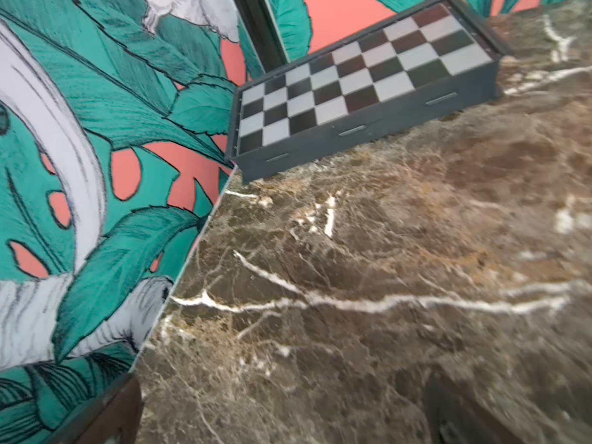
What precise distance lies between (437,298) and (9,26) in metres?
0.333

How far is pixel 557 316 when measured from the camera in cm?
16.1

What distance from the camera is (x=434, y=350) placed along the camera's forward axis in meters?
0.172

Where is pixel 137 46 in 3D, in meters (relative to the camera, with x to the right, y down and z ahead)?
(-0.152, -0.156, 0.268)

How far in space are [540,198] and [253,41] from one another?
0.387 m

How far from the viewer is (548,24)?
27.9 centimetres

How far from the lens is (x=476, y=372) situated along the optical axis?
15.9 centimetres

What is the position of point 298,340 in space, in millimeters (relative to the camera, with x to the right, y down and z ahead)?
(1, 77, 202)

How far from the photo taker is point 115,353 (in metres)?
0.275

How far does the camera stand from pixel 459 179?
22.6 cm

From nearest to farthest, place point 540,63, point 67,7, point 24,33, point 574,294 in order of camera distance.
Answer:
1. point 574,294
2. point 24,33
3. point 67,7
4. point 540,63

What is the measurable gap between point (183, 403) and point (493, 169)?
27.7 centimetres

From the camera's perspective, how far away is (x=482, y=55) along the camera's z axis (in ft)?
0.769

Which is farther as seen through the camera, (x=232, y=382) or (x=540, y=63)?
(x=540, y=63)

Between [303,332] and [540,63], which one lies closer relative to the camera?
[303,332]

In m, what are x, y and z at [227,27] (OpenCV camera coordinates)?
(-0.091, -0.238, 0.375)

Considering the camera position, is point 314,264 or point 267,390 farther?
point 314,264

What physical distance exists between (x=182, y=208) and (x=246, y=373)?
7.97 inches

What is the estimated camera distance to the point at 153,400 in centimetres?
21.4

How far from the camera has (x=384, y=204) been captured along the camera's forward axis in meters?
0.237

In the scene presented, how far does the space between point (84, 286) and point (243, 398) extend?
0.554 feet

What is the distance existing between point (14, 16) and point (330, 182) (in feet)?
0.857

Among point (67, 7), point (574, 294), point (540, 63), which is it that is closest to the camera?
point (574, 294)
